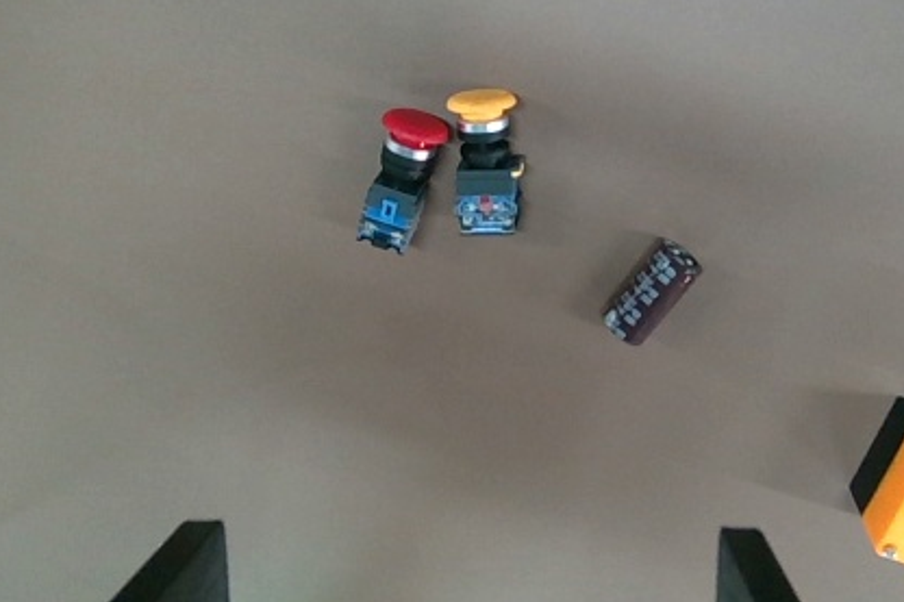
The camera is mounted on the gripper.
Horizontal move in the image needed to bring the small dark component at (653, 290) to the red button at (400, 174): left.
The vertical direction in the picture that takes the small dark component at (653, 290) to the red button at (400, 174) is up.
